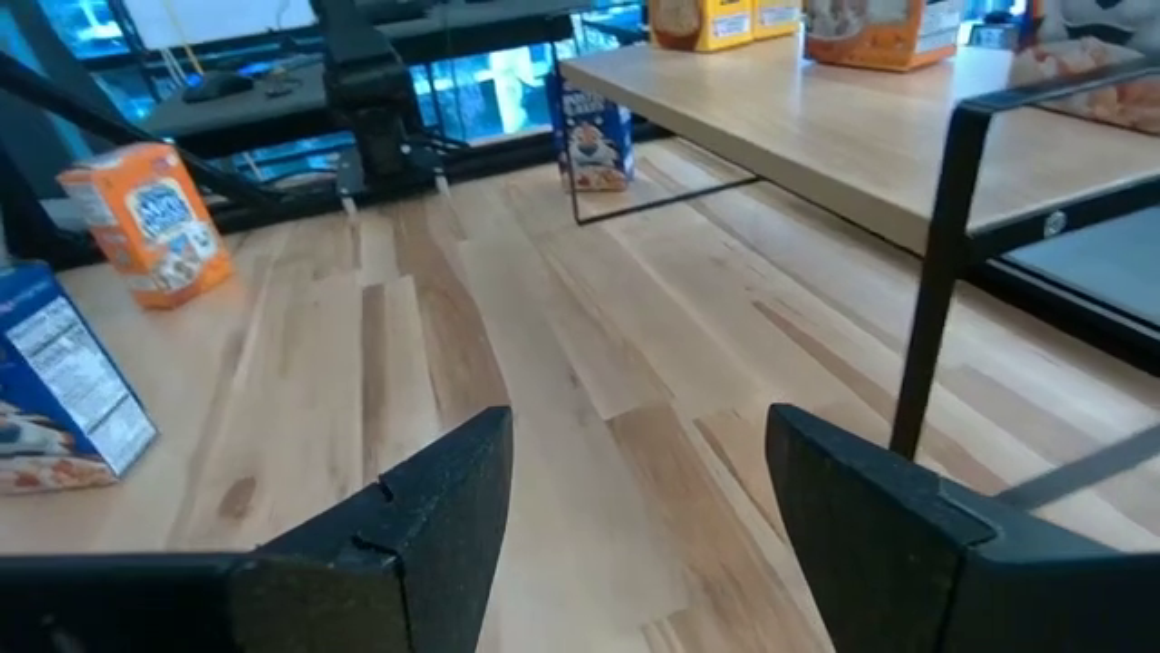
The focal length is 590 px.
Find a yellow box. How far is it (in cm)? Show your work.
Location: (702, 26)
Opposite edges: (651, 25), (751, 25)
Apparent size = 751 − 651 = 100 px
True size ≈ 7.8 cm
Distance from the camera = focal length × true size / apparent size = 590 × 7.8 / 100 = 46.0 cm
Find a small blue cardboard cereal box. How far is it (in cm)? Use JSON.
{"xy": [78, 432], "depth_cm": 31.1}
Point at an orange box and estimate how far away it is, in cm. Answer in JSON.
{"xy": [131, 187], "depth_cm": 47.0}
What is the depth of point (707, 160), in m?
0.67
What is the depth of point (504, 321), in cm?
43.1
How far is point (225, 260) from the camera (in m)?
0.56
